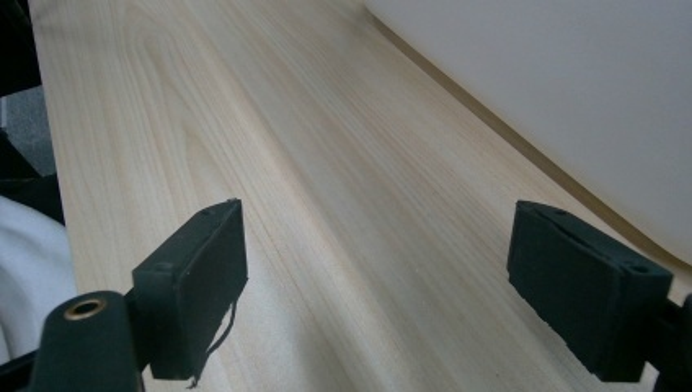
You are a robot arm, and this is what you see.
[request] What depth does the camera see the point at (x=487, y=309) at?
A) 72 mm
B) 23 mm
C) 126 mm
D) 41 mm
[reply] C)
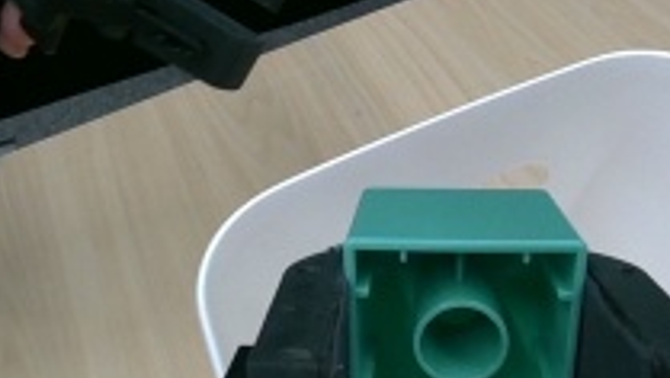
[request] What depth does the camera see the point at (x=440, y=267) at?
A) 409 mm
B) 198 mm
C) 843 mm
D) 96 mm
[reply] D)
